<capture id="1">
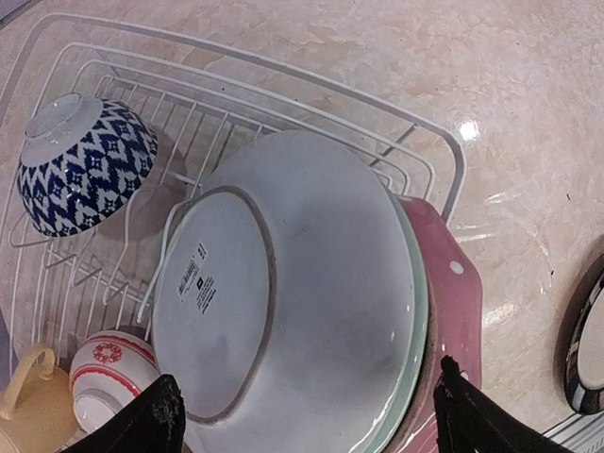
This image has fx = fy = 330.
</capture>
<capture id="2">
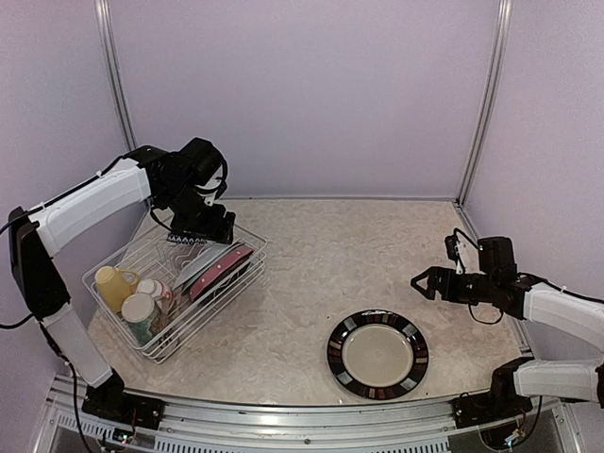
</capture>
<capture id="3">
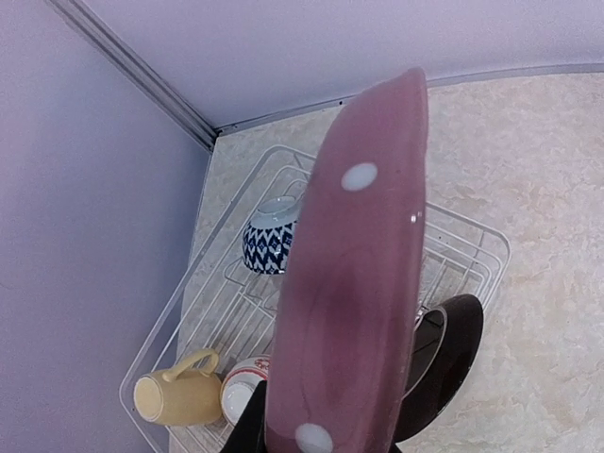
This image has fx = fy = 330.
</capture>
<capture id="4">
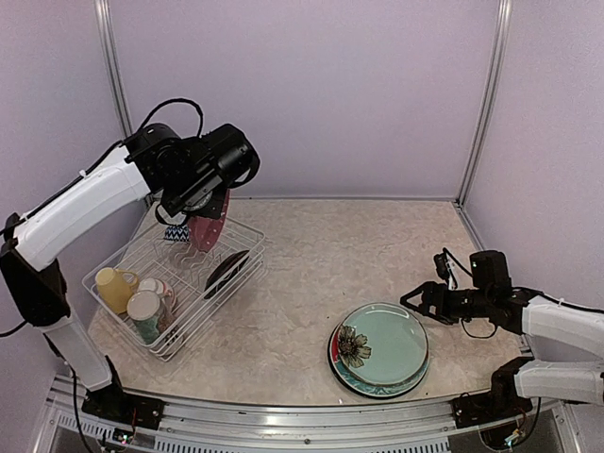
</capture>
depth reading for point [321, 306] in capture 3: 6 centimeters
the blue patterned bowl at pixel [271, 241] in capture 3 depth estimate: 35 centimeters
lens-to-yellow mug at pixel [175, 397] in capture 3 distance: 33 centimeters
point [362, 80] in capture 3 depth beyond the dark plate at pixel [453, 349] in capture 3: 31 centimeters
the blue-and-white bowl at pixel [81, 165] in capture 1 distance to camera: 16 centimeters
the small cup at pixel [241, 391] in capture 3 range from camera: 33 centimeters
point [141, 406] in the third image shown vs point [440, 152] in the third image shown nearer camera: Point [141, 406] in the third image shown
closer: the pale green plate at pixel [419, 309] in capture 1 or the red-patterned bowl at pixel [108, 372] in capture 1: The pale green plate
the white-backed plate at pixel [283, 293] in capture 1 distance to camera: 13 centimeters
